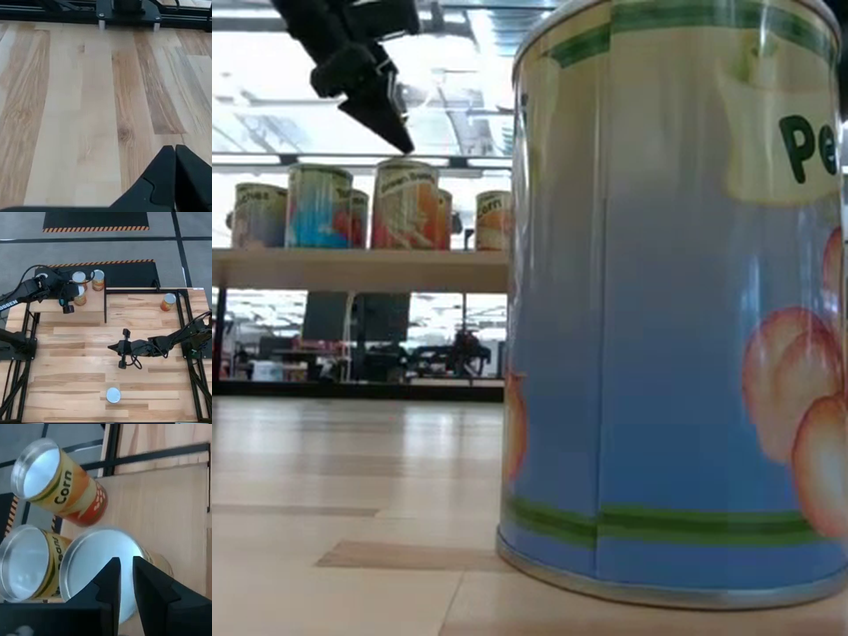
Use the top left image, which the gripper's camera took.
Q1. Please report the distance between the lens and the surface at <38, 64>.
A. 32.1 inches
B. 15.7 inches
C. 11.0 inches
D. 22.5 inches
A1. B. 15.7 inches

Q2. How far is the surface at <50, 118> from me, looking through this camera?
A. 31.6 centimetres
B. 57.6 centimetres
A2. A. 31.6 centimetres

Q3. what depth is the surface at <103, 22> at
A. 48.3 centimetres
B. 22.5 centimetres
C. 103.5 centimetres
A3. A. 48.3 centimetres

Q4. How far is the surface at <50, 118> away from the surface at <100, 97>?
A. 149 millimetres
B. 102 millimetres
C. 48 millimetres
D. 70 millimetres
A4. D. 70 millimetres

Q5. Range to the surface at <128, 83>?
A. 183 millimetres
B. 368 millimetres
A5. B. 368 millimetres

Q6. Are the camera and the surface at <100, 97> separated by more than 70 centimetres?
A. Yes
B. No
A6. B. No

